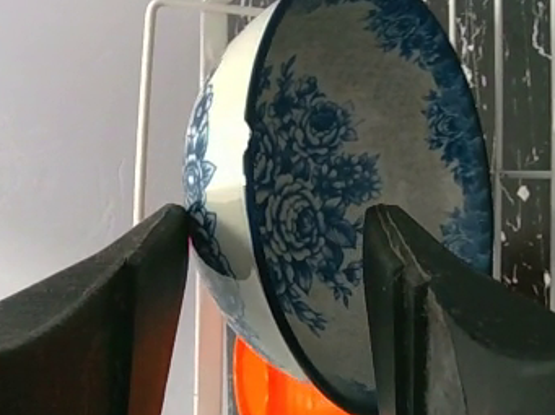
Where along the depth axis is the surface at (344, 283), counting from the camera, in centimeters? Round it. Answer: The surface at (344, 283) sits about 19 cm away.
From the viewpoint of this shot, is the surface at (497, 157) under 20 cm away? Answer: no
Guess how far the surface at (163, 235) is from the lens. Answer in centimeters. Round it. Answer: The camera is 13 cm from the surface at (163, 235).
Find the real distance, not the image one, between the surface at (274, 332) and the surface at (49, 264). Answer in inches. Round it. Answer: My estimate is 25 in.
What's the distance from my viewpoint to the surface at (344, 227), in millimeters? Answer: The camera is 194 mm from the surface at (344, 227).
